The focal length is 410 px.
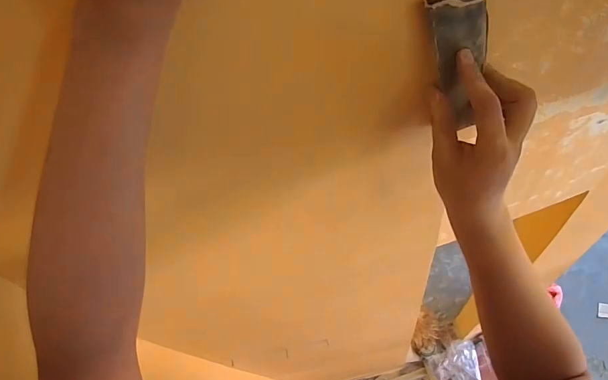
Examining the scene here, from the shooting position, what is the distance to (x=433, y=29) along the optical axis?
0.823 feet

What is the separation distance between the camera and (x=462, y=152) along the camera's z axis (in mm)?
307

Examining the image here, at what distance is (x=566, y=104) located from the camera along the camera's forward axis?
0.377 meters

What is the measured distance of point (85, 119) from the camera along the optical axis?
0.209 m

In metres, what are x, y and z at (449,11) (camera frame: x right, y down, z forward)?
(0.094, -0.117, 0.238)

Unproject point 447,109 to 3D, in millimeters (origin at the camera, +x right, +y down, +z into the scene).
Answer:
(114, -64, 311)

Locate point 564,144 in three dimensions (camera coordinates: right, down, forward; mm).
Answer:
(418, -70, 566)

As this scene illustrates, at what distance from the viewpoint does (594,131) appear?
1.804 ft

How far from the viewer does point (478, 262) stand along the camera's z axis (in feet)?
1.099

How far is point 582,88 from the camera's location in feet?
1.177

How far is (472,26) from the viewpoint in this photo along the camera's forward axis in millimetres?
252

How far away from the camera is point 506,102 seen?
285mm
